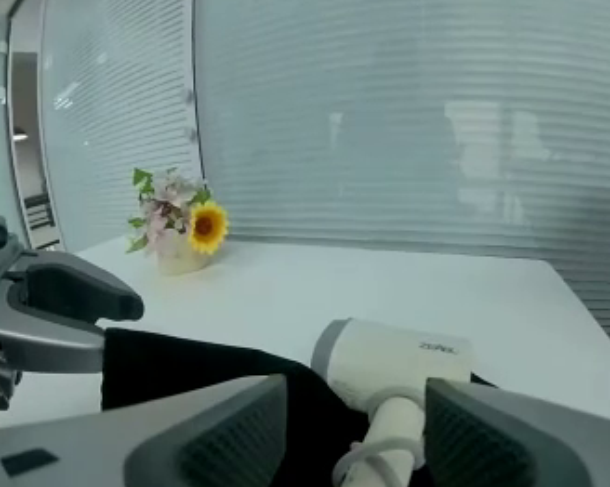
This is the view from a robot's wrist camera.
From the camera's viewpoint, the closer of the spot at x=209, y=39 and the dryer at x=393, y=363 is the dryer at x=393, y=363.
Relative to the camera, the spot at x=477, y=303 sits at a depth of thirteen inches.
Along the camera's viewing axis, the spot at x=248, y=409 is three inches out.
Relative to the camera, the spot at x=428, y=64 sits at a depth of seventeen inches.
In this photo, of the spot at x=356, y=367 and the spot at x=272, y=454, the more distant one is the spot at x=356, y=367.
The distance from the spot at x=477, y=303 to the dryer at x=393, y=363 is nine inches.
